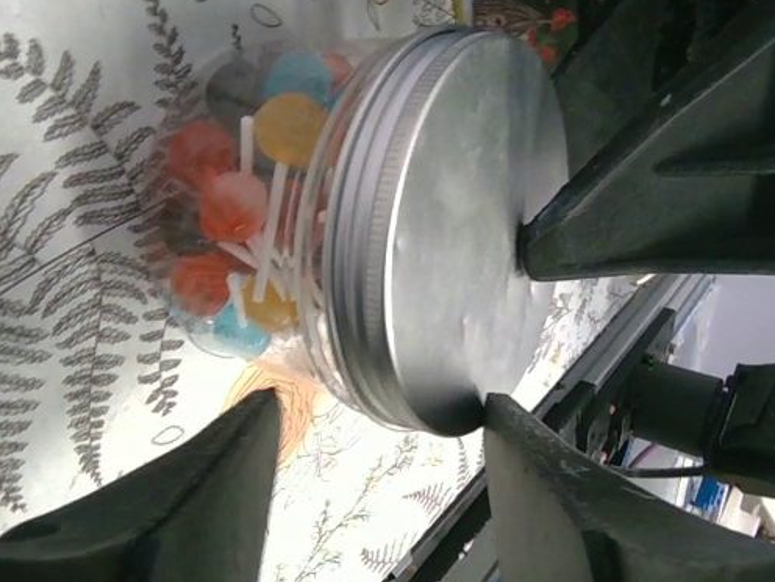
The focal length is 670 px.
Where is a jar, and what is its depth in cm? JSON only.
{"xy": [364, 166], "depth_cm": 11.6}
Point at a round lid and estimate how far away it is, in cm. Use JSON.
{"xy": [452, 168], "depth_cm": 12.5}
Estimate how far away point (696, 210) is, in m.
0.152
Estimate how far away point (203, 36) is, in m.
0.150
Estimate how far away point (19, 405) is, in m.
0.136
